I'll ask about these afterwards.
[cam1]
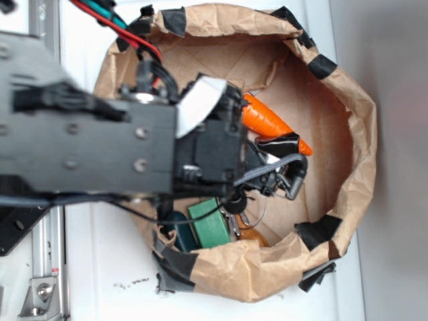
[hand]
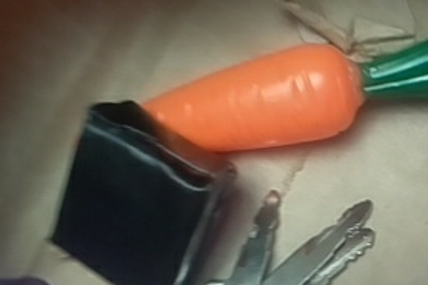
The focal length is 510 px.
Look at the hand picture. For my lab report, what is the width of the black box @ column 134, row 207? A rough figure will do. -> 0.05 metres
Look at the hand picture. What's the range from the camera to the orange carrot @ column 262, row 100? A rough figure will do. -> 0.15 metres
